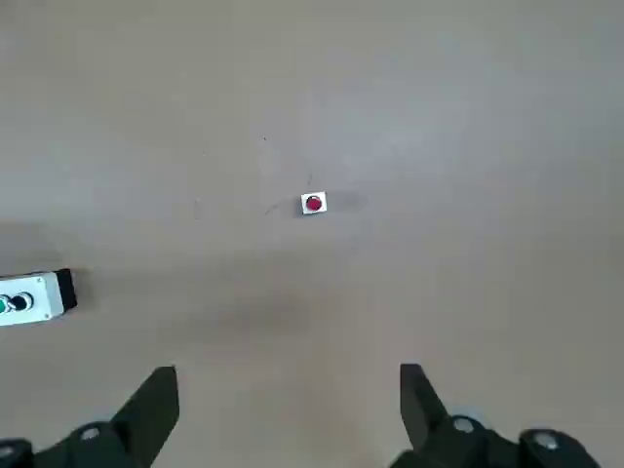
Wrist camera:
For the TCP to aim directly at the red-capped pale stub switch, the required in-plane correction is one centimetre right and six centimetres up.
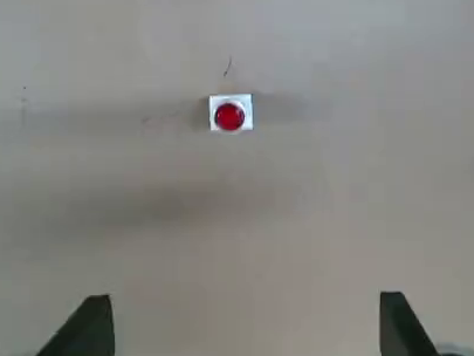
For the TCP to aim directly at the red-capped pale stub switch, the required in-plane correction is three centimetres left and five centimetres up.
